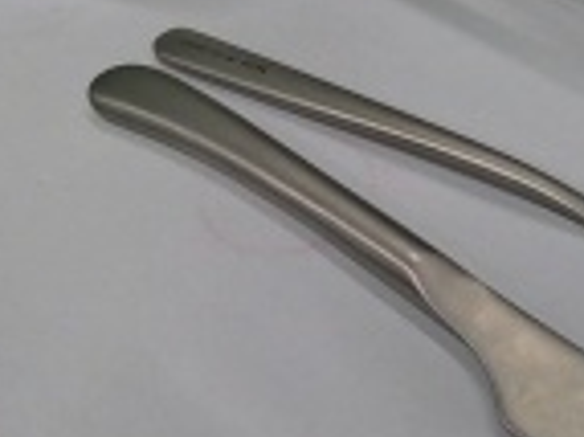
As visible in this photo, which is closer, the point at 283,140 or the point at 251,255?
the point at 251,255

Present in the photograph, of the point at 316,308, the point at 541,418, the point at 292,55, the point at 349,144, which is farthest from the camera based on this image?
the point at 292,55

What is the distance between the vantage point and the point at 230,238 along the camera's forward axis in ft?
0.63

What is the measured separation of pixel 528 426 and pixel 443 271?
0.123ft

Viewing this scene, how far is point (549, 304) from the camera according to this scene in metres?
0.17

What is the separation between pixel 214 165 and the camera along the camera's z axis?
0.21m

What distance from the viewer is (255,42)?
0.24 m

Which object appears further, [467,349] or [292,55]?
[292,55]

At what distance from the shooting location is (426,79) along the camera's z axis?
216 millimetres

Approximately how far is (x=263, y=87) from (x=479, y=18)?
0.191 ft

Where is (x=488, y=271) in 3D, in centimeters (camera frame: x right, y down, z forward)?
(3.9, 1.1, 17.5)

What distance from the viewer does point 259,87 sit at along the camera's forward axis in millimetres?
220

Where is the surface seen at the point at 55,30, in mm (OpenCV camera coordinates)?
(-66, -52, 257)

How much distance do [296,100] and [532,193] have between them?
0.06m

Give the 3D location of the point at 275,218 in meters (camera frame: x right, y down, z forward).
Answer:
(-0.003, 0.000, 0.194)

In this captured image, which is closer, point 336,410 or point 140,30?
point 336,410

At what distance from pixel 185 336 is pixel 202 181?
0.04 meters

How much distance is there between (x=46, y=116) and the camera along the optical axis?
9.11 inches

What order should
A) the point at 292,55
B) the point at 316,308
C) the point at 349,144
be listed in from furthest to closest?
the point at 292,55 > the point at 349,144 > the point at 316,308

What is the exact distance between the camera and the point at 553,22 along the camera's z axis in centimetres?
22.2

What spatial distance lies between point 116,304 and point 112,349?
0.01 meters

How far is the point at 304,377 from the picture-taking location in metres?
0.17

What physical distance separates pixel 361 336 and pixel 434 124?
5.7 centimetres
